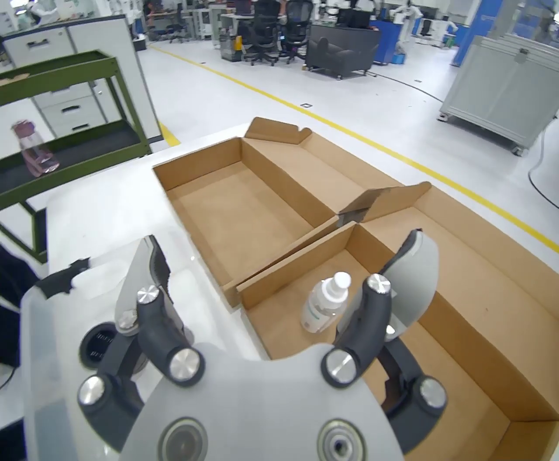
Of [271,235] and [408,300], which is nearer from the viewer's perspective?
[408,300]

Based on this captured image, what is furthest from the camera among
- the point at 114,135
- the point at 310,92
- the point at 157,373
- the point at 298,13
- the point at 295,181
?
the point at 298,13

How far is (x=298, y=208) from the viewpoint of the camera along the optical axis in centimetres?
41.2

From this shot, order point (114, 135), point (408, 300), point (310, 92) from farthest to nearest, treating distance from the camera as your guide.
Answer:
1. point (310, 92)
2. point (114, 135)
3. point (408, 300)

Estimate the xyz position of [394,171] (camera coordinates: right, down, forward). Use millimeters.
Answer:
(786, -320, 1304)

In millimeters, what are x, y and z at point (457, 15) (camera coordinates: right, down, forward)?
(3293, -3621, 3129)

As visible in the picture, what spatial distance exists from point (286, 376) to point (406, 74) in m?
3.76

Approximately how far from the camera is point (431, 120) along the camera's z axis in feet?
5.78

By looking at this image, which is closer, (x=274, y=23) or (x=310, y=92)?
(x=310, y=92)

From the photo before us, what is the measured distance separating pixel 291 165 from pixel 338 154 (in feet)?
0.58

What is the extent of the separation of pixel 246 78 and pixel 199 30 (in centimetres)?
292.8

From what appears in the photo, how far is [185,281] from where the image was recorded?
331 mm

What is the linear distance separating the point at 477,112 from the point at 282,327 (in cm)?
223.4

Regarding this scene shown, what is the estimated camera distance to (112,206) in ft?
1.45

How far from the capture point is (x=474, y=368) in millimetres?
228

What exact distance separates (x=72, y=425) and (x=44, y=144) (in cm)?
109.2

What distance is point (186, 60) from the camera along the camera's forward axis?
3.37m

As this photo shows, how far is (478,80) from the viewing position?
138.0 cm

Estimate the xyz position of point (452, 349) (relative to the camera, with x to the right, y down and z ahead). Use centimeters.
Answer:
(23.6, 16.8, 24.9)

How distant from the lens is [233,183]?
478 millimetres

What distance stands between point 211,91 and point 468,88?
2475mm

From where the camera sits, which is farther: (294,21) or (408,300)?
(294,21)

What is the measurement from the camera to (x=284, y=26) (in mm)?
2772
